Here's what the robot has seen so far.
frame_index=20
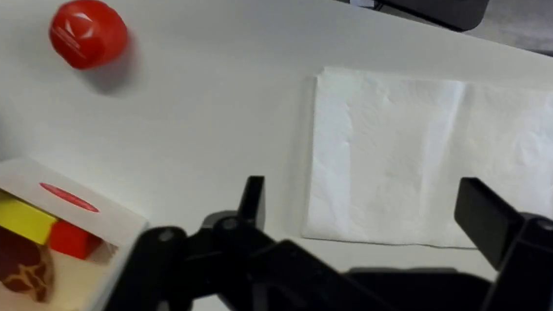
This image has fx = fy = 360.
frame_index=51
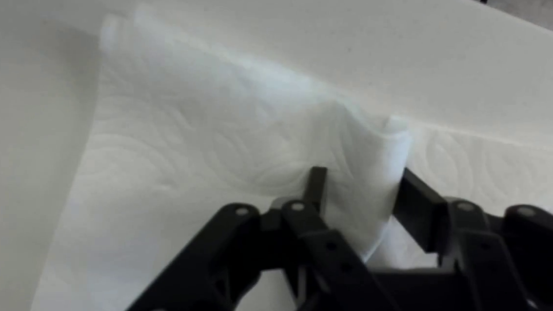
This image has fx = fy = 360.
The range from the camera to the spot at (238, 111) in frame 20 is 36.1 centimeters.
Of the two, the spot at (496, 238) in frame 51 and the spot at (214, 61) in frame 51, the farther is the spot at (214, 61) in frame 51.
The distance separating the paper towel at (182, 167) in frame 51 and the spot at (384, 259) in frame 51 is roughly 10.4 centimeters.
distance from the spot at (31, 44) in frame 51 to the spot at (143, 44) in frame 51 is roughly 4.9 centimeters
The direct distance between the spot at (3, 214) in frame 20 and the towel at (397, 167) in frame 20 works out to 37.6 centimeters.
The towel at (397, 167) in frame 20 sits 37.9 centimeters from the camera.
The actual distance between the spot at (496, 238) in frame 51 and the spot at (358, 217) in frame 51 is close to 6.6 centimeters.
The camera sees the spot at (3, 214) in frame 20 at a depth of 32.8 centimeters.
